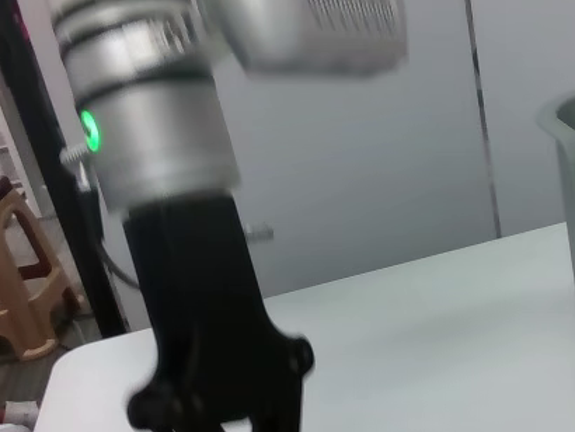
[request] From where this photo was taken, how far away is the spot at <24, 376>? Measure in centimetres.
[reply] 233.0 centimetres.
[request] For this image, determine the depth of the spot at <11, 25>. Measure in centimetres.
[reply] I'd estimate 108.7 centimetres.
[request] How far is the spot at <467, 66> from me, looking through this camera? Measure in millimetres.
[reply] Its depth is about 773 millimetres.
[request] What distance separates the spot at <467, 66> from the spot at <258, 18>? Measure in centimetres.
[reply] The distance is about 48.7 centimetres.
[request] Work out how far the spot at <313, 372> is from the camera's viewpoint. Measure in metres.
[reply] The camera is 0.600 metres from the spot at <313, 372>.
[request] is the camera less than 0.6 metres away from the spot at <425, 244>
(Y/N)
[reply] N.
